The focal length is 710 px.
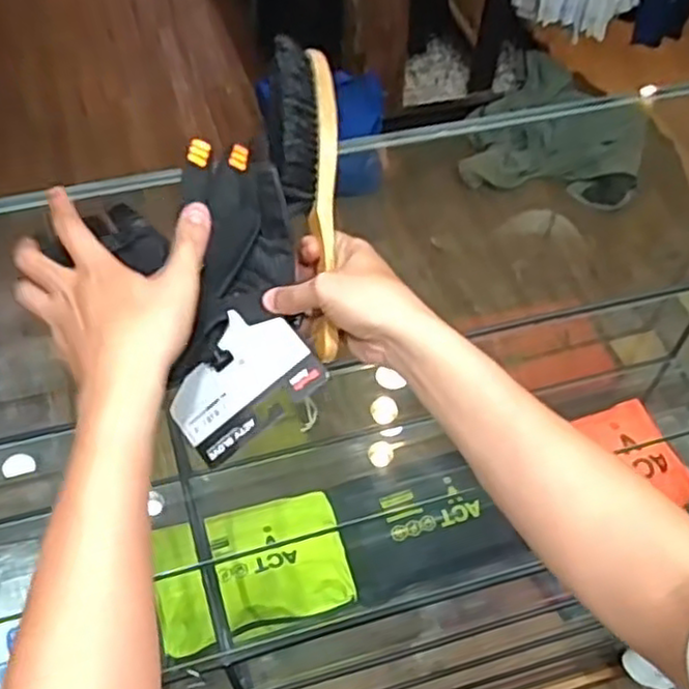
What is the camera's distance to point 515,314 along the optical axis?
225.6 cm

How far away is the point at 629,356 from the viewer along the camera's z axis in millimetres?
1292

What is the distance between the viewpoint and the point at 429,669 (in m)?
1.376

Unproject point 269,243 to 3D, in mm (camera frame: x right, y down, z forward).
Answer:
(-57, -68, 560)

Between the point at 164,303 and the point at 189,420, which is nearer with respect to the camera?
the point at 164,303

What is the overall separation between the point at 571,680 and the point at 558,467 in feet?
3.507

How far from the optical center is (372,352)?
52.1 cm

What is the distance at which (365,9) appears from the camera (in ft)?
7.929

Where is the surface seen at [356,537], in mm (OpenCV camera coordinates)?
(19, 312, 1078)

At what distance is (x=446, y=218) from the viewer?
8.525ft

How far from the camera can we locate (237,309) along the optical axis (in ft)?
1.796

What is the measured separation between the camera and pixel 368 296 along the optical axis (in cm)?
50.4

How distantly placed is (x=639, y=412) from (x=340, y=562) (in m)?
0.603

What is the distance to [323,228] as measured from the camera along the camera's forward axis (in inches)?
22.20

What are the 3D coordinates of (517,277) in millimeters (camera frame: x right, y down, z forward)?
(537, -178, 2287)

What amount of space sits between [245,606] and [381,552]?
0.226 metres

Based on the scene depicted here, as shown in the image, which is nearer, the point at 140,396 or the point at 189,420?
the point at 140,396

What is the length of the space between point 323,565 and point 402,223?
69.42 inches

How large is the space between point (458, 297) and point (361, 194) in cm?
52.2

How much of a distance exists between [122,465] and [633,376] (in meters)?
1.105
